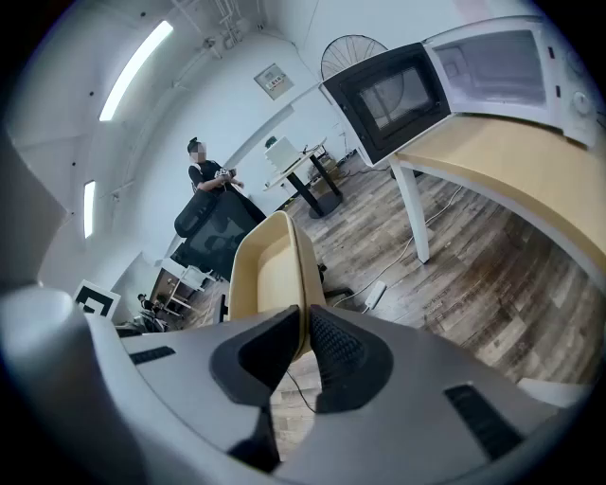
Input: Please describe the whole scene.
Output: A gripper with dark fingertips holds a pale yellow open container in a white-walled room with a wood-look floor. To the right, a microwave with its door open sits on a light wooden table. A person in dark clothes stands in the background near a small desk, and long lights shine on the ceiling.
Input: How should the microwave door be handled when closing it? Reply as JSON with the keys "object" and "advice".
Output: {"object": "microwave door", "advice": "Make sure nothing is in the way, then push the door gently along its swing until it shuts, without forcing the hinge."}
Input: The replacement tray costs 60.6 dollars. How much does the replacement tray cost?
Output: 60.6 dollars
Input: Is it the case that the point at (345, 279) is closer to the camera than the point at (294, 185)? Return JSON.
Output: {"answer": true}
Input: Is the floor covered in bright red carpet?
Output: No, the floor has a wood-plank look in brown and grey tones.
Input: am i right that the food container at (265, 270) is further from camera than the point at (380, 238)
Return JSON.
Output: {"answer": false}
